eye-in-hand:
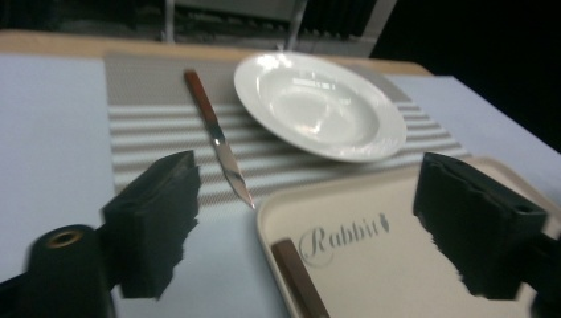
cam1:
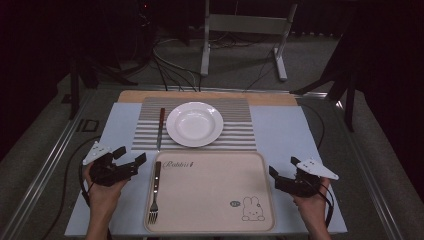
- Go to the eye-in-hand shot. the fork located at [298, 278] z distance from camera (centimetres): 20.6
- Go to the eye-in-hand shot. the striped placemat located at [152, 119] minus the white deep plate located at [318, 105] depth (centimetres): -9.5
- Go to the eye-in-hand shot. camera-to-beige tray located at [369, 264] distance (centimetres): 23.4
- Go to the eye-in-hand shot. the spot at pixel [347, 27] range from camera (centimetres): 254.6
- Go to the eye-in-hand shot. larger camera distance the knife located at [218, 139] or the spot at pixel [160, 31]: spot at pixel [160, 31]
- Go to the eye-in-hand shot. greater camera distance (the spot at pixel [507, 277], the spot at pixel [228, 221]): spot at pixel [228, 221]
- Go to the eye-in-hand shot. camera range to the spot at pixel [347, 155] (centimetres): 27.7
